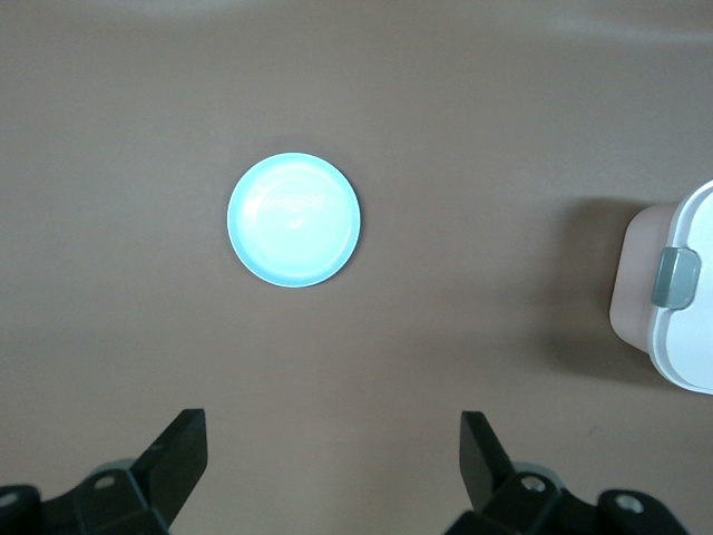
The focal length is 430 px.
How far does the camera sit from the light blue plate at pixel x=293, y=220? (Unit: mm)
611 millimeters, roughly.
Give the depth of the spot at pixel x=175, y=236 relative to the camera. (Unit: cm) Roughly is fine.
I'd estimate 62 centimeters.
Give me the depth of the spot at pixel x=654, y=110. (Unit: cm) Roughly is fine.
Close to 59 centimeters.
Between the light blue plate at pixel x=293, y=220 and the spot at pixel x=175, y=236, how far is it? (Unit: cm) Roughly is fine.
roughly 18 centimeters
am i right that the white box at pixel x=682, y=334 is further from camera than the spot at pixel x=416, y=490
nope
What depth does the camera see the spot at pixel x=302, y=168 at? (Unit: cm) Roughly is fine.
Approximately 60 centimeters.
